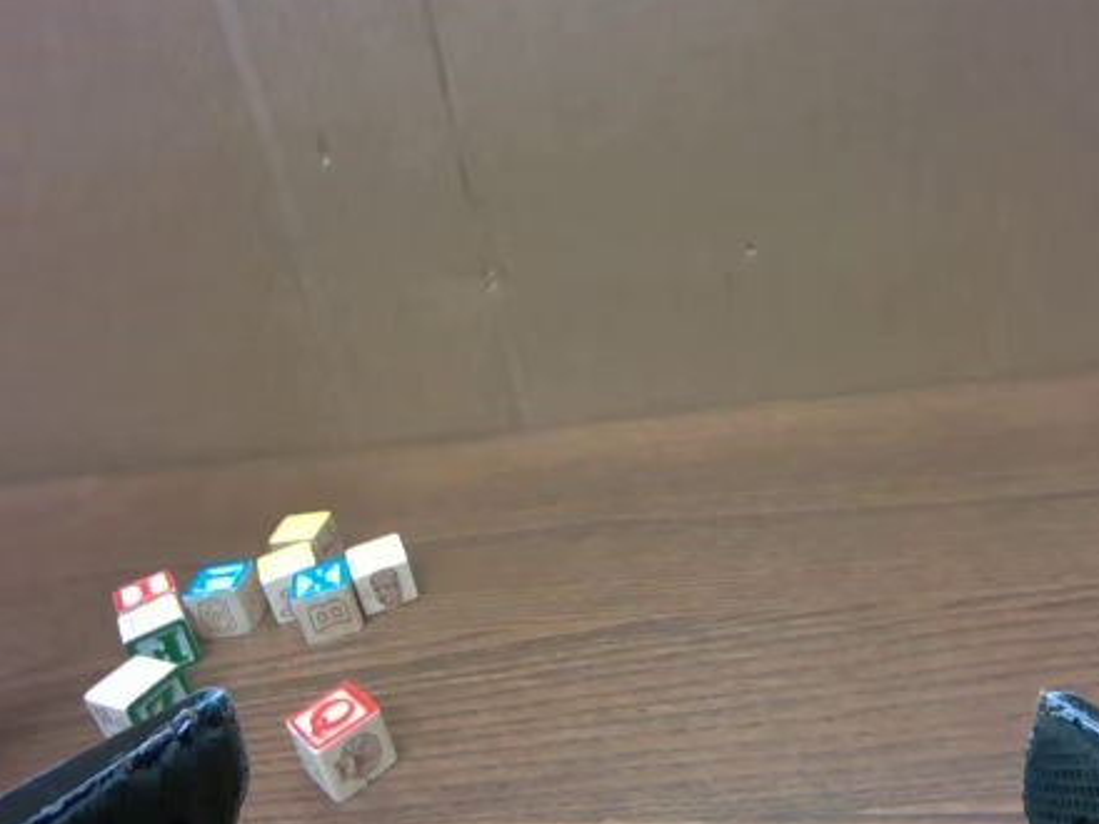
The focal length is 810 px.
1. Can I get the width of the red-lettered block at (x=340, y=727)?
3.6 centimeters
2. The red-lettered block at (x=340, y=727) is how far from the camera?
33.3 centimeters
